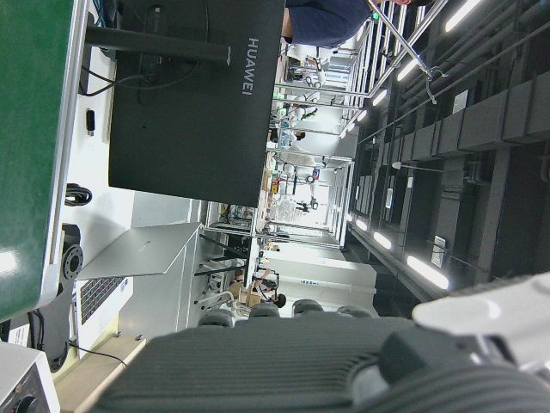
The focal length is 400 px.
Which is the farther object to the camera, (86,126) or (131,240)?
(131,240)

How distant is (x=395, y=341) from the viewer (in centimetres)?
8.5

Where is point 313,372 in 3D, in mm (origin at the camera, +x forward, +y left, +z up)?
(87, -8, -36)

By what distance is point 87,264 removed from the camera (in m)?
0.868

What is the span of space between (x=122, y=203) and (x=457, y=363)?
38.99 inches

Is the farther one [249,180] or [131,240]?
[131,240]

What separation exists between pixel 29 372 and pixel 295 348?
48.4cm

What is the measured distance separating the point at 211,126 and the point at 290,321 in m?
0.713

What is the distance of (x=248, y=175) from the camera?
0.802m

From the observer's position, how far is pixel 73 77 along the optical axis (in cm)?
34.2

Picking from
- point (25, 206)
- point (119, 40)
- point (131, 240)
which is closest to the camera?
point (25, 206)

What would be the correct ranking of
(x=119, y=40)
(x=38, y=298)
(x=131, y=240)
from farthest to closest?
(x=131, y=240) → (x=119, y=40) → (x=38, y=298)

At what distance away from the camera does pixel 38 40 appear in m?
0.297

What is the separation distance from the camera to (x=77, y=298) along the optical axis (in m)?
0.852

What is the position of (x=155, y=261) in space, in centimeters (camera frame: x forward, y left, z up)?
(83.8, 25.4, -11.0)

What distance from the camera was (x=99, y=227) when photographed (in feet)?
2.911

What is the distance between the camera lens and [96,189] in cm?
84.5

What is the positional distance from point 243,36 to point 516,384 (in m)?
0.770

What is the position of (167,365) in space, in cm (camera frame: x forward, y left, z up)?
(9.1, 2.5, -3.6)

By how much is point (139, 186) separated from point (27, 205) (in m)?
0.534

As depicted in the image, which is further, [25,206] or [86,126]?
[86,126]

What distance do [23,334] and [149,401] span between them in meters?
0.746

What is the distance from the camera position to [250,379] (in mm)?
87
